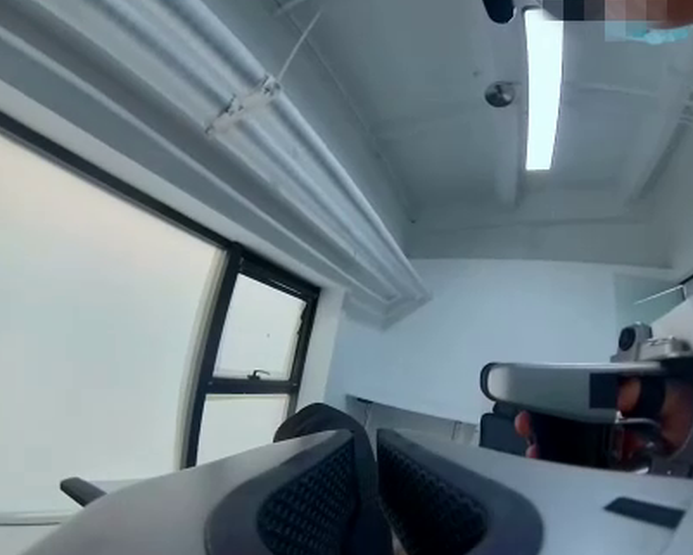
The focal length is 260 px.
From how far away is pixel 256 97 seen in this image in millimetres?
774

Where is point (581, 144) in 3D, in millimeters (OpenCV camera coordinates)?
(2214, -1348, 1854)

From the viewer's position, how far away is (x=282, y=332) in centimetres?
202.5

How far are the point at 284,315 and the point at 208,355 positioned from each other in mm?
730

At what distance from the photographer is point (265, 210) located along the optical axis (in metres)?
1.494

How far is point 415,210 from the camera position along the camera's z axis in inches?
132.06

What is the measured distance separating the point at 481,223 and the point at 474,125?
119.4cm

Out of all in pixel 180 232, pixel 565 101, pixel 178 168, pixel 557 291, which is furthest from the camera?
pixel 557 291

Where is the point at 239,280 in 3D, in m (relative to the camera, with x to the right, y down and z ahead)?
(-0.707, 0.015, 1.666)

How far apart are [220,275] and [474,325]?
2.347 m

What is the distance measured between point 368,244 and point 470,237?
1.688 metres

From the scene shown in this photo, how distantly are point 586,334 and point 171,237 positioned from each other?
3.379 m

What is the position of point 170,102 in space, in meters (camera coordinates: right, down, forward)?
(-0.734, -0.742, 0.889)

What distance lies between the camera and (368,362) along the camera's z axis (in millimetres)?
2664

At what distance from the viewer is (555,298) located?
7.122ft

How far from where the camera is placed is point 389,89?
6.258 feet

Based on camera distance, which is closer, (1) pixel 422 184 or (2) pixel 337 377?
(2) pixel 337 377

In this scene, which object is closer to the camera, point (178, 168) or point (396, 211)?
point (178, 168)

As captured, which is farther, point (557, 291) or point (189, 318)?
point (557, 291)

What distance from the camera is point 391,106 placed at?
2.067 metres

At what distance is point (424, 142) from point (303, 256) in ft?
5.516

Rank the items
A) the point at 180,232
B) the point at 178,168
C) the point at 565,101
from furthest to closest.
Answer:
the point at 565,101 → the point at 180,232 → the point at 178,168

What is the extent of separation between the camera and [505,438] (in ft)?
5.391
